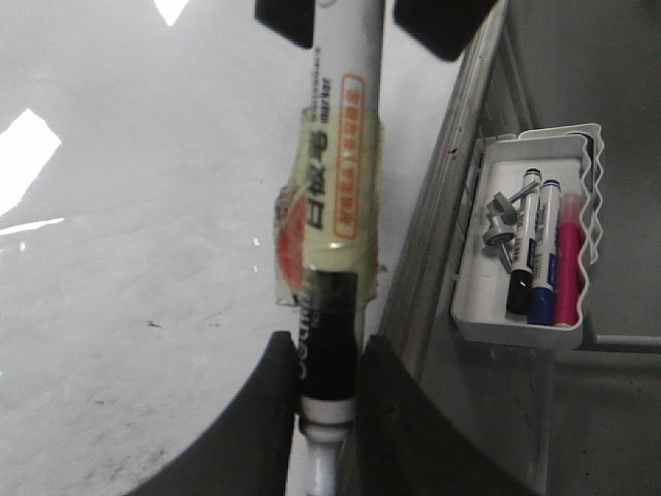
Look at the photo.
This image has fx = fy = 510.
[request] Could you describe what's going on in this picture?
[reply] A dark gripper is holding a marker upright in front of a pale, glossy, smudged surface with a metal edge. Off to the right, a small white tray with a wavy edge holds more pens and some grey metal fittings.
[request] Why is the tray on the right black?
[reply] It isn't black; it's white.
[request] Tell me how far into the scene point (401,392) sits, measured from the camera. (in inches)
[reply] 3.4 in.
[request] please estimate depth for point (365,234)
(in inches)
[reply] 4.1 in.
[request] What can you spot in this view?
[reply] Gripper fingers, markers, white tray, metal fittings, pale glossy board
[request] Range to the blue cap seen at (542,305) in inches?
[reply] 14.2 in.
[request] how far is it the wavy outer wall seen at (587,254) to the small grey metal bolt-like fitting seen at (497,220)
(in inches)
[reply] 2.8 in.
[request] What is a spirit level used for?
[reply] It shows whether a surface is perfectly horizontal or vertical.
